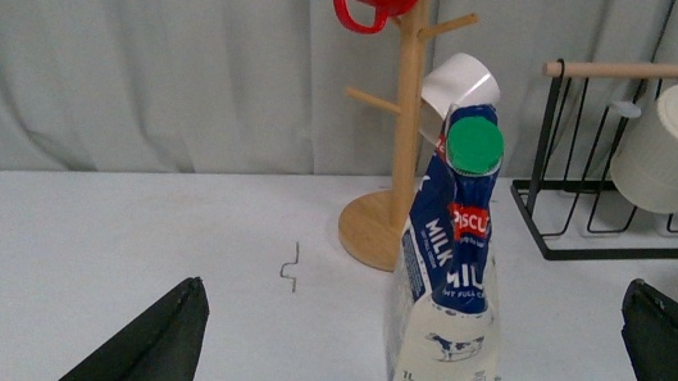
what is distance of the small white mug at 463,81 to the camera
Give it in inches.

18.2

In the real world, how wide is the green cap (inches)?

1.1

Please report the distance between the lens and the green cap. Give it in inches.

10.1

